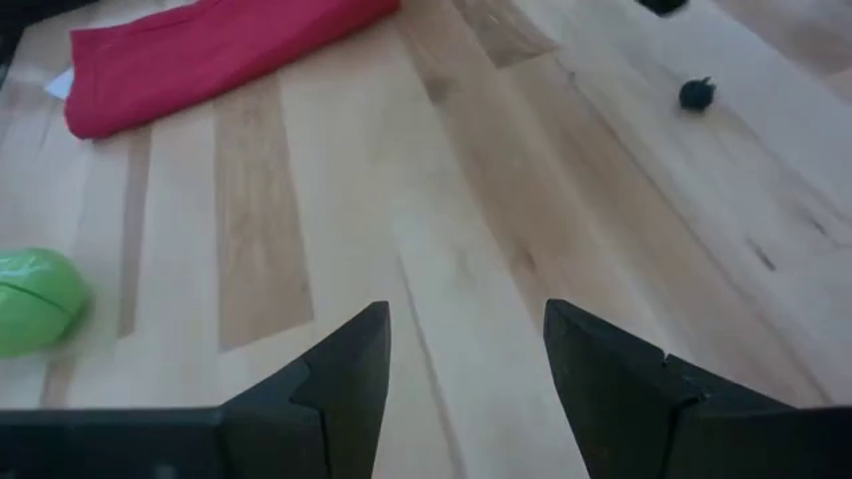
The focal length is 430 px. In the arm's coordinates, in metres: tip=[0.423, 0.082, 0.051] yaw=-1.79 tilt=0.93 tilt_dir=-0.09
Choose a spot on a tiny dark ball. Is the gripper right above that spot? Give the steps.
Tiny dark ball: pixel (699, 91)
Going straight down, the gripper lands at: (486, 380)
Error right in the image ~ 0.112 m
Error up in the image ~ 0.127 m
Image right, in the arm's axes = (cos(yaw), sin(yaw)) = (cos(-1.79), sin(-1.79)) = (-0.217, -0.976)
Image up, in the arm's axes = (-sin(yaw), cos(yaw)) = (0.976, -0.217)
Move = error right * image right + error up * image up = 0.112 * (-0.217, -0.976) + 0.127 * (0.976, -0.217) = (0.100, -0.137) m
New position = tip + move = (0.423, 0.082) + (0.100, -0.137) = (0.523, -0.055) m
Distance to move = sqrt(0.100**2 + (-0.137)**2) = 0.170 m
Lined up (within 0.02 m)? 0.170 >= 0.02, so no
